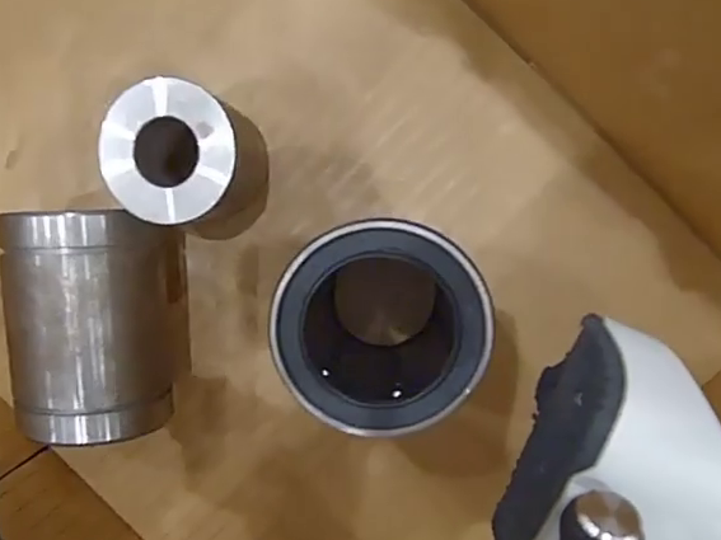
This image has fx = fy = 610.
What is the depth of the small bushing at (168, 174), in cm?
16.0
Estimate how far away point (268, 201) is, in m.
0.206
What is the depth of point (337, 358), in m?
0.167
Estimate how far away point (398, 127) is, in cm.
19.4
